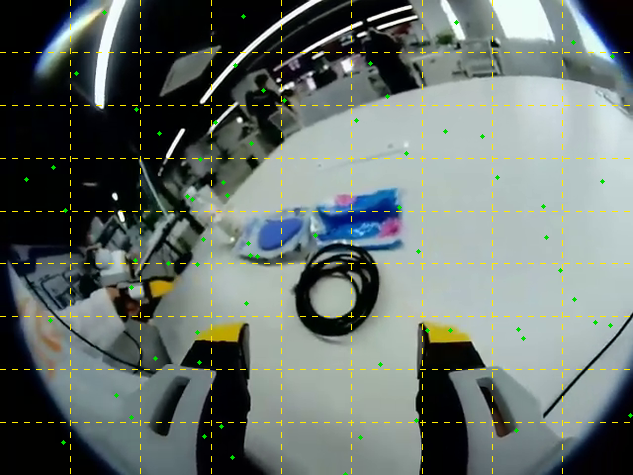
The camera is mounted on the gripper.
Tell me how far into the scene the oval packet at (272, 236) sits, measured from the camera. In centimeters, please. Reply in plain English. About 38cm from the camera.
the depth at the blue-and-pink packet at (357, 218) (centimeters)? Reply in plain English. 29cm or so.
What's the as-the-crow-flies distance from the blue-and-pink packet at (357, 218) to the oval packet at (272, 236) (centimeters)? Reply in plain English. About 17cm, straight-line.
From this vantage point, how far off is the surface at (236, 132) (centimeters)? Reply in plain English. That's 400cm.
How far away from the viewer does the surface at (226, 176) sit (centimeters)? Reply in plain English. Close to 423cm.
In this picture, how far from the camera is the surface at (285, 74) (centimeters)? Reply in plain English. It's roughly 288cm from the lens.
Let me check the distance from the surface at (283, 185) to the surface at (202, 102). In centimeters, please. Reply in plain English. Looks like 471cm.
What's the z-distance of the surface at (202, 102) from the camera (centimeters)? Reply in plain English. The camera is 336cm from the surface at (202, 102).
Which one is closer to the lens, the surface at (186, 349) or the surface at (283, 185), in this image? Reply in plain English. I'd say the surface at (186, 349).
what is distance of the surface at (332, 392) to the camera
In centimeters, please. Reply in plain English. 16cm from the camera.
